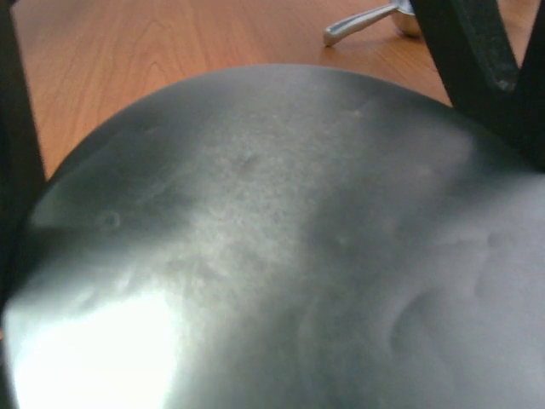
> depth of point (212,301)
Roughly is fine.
0.04 metres
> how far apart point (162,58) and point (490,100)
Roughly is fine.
0.22 metres
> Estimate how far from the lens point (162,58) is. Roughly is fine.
0.23 metres
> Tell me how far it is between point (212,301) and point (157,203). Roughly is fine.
0.02 metres
